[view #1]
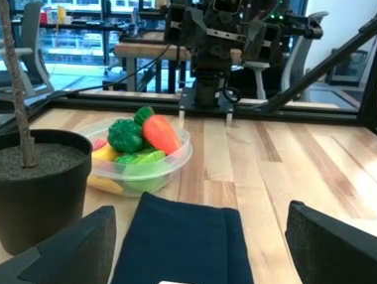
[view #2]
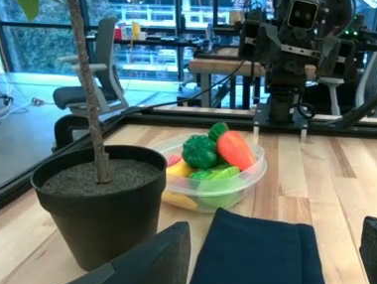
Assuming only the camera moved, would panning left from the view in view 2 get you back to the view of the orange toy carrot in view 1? No
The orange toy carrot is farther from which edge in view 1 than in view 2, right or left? Right
